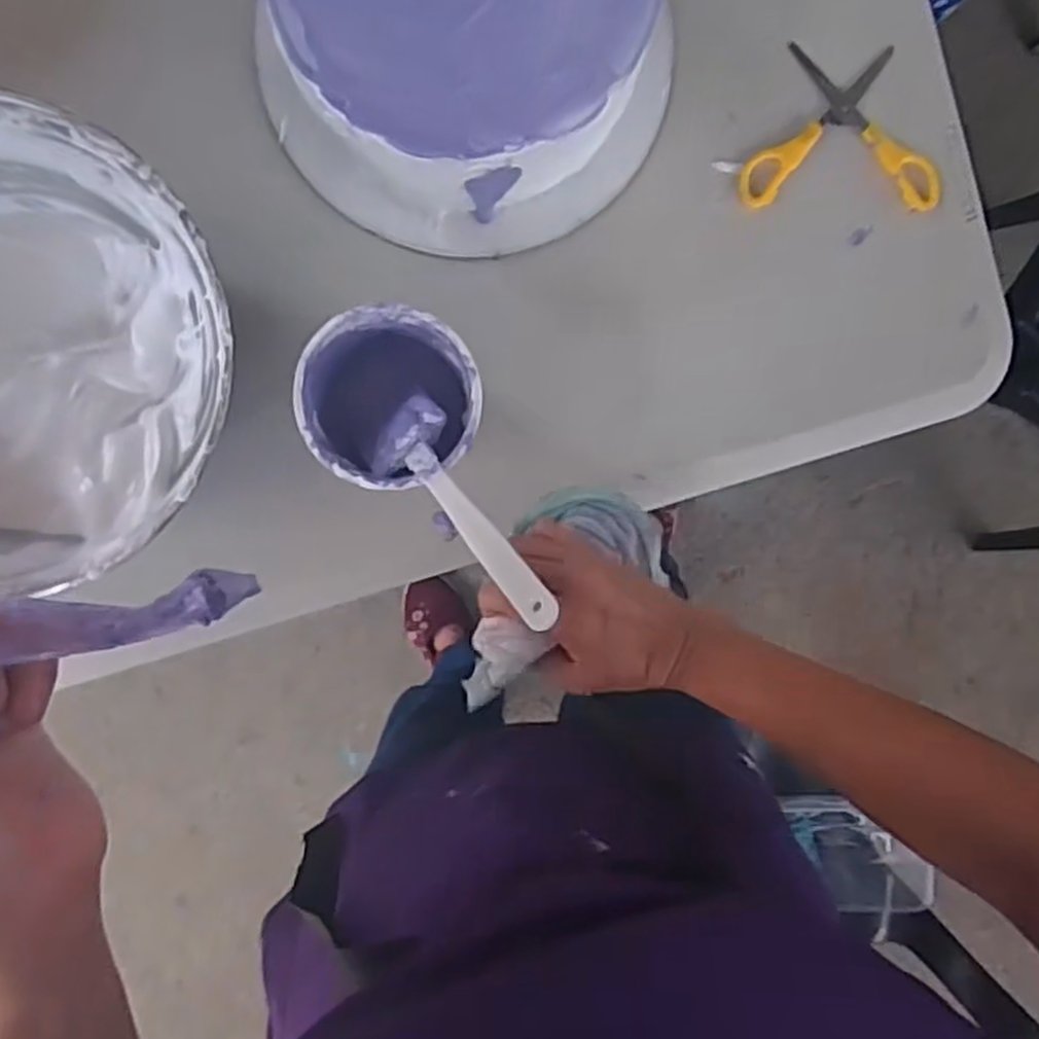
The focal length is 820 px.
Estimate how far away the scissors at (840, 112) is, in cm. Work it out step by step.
Edges: (737, 172), (939, 173)
True size across the line of sight ≈ 12.6 cm
Size in the image = √((939 − 737)² + (173 − 172)²) = 202 px
Distance from the camera = focal length × true size ÷ size in the image = 820 × 12.6 ÷ 202 = 51.1 cm
